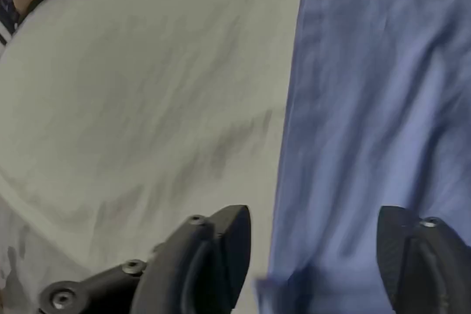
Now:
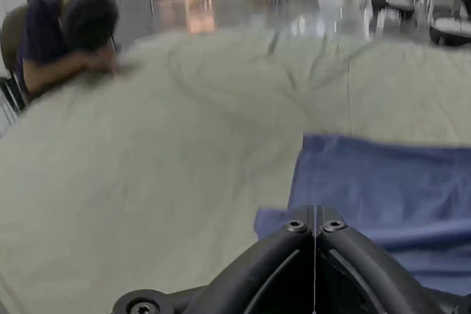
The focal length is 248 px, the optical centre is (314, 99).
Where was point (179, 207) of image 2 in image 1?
[190, 17]
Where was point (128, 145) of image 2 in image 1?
out of view
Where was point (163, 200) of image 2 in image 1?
[173, 17]
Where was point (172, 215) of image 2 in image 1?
[184, 24]
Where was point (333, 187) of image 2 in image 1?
out of view
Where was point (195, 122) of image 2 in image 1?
out of view
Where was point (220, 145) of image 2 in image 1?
out of view
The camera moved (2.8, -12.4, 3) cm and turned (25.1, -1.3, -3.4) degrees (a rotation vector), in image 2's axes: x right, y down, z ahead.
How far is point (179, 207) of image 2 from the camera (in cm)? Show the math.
Same point in image 1: (190, 17)
Lens distortion: too large to triangulate
Depth by eye ≈ 27.4 cm
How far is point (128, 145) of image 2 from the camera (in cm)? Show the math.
Same point in image 1: out of view, so can't triangulate
Depth by eye ≈ 36.2 cm
